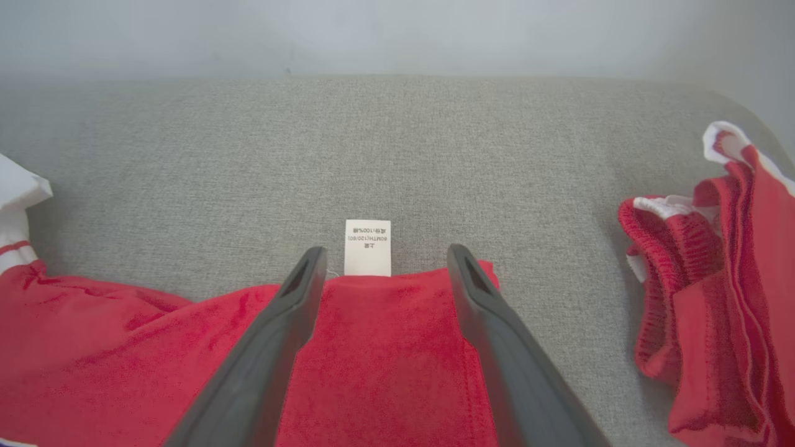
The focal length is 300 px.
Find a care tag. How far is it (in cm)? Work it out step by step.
Position in the image: (368, 248)
Edge pixels: (344, 247), (391, 248)
Apparent size = sqrt((391 - 344)^2 + (248 - 247)^2) = 47 px
Physical size: about 2.7 cm
Distance = focal length * physical size / apparent size = 300 * 2.7 / 47 = 17.2 cm
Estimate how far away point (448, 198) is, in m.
0.19
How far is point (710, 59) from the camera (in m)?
0.35
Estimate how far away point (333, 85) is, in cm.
25.5
